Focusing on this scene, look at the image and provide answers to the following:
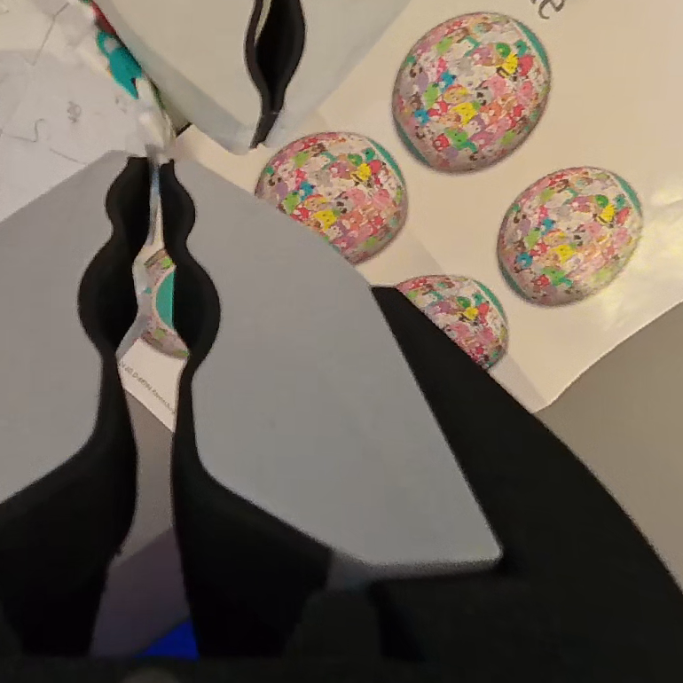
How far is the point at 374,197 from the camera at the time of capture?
21.8 centimetres

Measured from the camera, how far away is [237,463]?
74 mm

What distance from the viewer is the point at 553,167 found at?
231 millimetres

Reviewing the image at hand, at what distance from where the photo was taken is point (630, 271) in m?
0.257

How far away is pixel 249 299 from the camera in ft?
0.305

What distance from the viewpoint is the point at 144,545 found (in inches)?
10.73
